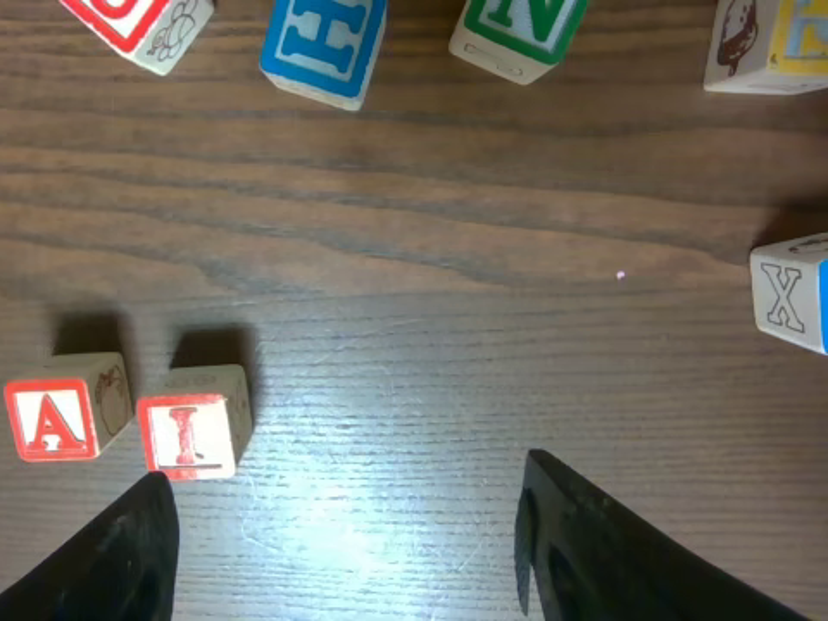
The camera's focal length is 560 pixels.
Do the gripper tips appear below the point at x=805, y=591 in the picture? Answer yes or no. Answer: No.
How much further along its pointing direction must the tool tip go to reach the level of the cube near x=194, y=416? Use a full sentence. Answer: The axial distance from the jaws to the cube near x=194, y=416 is 80 mm.
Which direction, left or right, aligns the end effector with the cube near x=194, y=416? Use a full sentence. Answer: Relative to my fingers, the cube near x=194, y=416 is on my left.
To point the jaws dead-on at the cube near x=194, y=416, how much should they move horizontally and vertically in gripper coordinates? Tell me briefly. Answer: It's 46 mm left and 37 mm down.
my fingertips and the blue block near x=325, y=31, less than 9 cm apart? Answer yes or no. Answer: No
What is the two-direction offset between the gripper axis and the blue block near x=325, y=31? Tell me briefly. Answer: You'd move 3 mm left and 76 mm up.
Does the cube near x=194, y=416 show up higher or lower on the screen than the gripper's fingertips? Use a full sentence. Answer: In the photo, the cube near x=194, y=416 appears higher than the gripper's fingertips.
